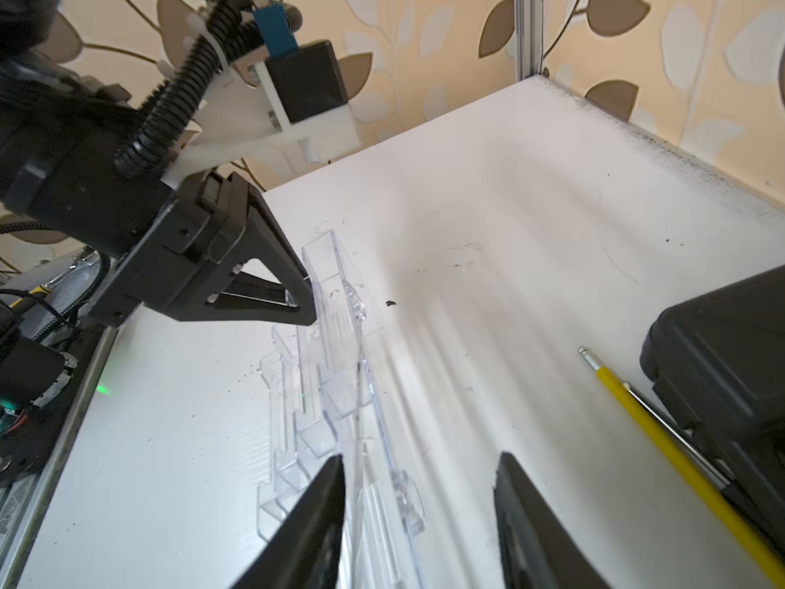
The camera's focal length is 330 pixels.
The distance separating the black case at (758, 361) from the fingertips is 19 centimetres.
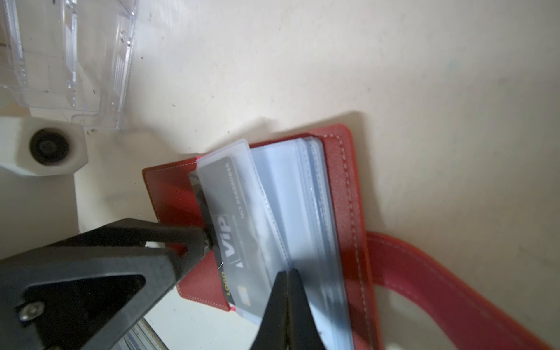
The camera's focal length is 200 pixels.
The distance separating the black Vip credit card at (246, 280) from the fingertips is 3 centimetres.
